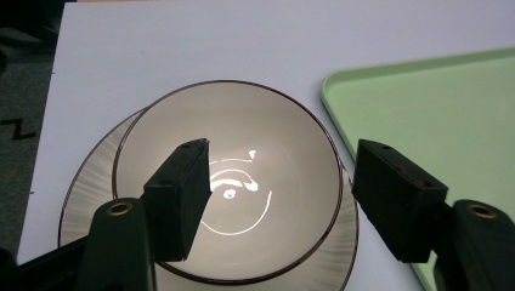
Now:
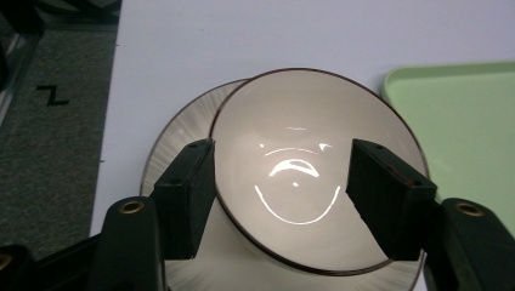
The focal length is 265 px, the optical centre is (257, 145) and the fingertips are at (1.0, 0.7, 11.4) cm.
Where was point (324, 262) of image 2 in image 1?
[253, 270]
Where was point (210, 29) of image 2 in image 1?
[149, 50]
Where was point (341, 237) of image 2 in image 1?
[271, 242]
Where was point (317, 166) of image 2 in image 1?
[251, 174]
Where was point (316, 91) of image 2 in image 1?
[236, 101]
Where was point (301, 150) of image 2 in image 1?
[234, 160]
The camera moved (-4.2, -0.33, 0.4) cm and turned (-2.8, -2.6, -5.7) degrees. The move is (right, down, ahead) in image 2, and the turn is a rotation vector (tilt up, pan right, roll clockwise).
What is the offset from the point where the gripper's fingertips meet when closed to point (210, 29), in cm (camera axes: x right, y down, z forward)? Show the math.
Same point in image 1: (149, 50)
Lens distortion: small
With the camera's turn undone = (149, 50) rotated by (2.8, 2.6, 5.7) degrees = (171, 27)
Parallax in x = 171 − 210 = -39 px
Pixels from centre = 171 − 257 = -86 px
Depth = (focal length × move right − pixels from centre × move ahead) / parallax = (265 × (-4.2) − (-86) × 0.4) / (-39) = (-1113 − (-34.4)) / (-39) = -1078.6 / (-39) = 27.7 cm
Right of the camera ≈ -5.0 cm
Down from the camera ≈ -12.3 cm
From the fingertips = (right, down, depth) − fingertips = (-5.0, -12.3, 27.7) − (1.0, 0.7, 11.4) = (-6.0, -13.0, 16.3) cm
If I closed now, would that point be between the fingertips? no
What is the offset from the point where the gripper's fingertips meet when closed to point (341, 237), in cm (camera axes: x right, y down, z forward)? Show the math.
Same point in image 1: (271, 242)
Lens distortion: small
With the camera's turn undone = (271, 242) rotated by (2.8, 2.6, 5.7) degrees = (274, 229)
Parallax in x = 274 − 341 = -67 px
Pixels from centre = 274 − 257 = 17 px
Depth = (focal length × move right − pixels from centre × move ahead) / parallax = (265 × (-4.2) − 17 × 0.4) / (-67) = (-1113 − 6.8) / (-67) = -1119.8 / (-67) = 16.7 cm
Right of the camera = (x − centre x) × depth / focal length = (341 − 257) × 16.7 / 265 = 5.3 cm
Down from the camera = (y − centre y) × depth / focal length = (237 − 145) × 16.7 / 265 = 5.8 cm
From the fingertips = (right, down, depth) − fingertips = (5.3, 5.8, 16.7) − (1.0, 0.7, 11.4) = (4.3, 5.1, 5.3) cm
If I closed now, would that point be between the fingertips? no
